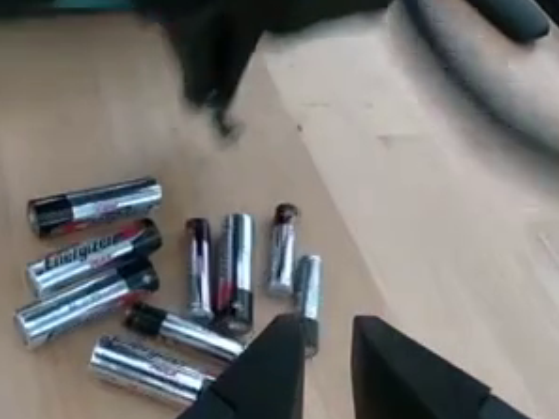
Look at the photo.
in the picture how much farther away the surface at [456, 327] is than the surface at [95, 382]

6.8 cm.

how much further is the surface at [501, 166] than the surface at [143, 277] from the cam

14.1 cm.

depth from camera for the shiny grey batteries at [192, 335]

21.1 cm.

